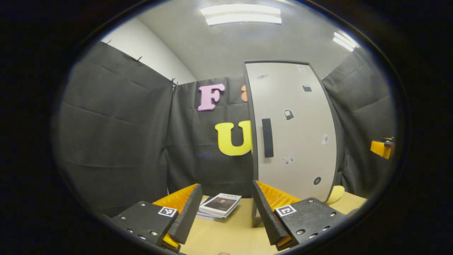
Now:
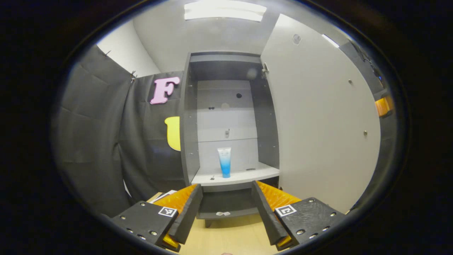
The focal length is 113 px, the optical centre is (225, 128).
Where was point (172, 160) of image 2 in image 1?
[223, 165]
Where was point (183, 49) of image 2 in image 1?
[216, 56]
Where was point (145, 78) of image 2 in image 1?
[187, 85]
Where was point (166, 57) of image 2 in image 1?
[199, 65]
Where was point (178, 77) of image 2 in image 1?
[223, 83]
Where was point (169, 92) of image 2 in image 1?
[216, 99]
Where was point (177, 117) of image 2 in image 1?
[229, 123]
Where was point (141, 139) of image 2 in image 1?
[190, 144]
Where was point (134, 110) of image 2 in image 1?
[180, 116]
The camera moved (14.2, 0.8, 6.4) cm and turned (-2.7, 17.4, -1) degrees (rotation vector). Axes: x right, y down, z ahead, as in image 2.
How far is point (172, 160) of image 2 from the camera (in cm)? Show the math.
Same point in image 1: (223, 165)
Lens distortion: too large to triangulate
Estimated depth ≈ 85.7 cm
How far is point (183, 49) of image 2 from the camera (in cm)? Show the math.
Same point in image 1: (216, 56)
Lens distortion: too large to triangulate
Estimated depth ≈ 168.0 cm
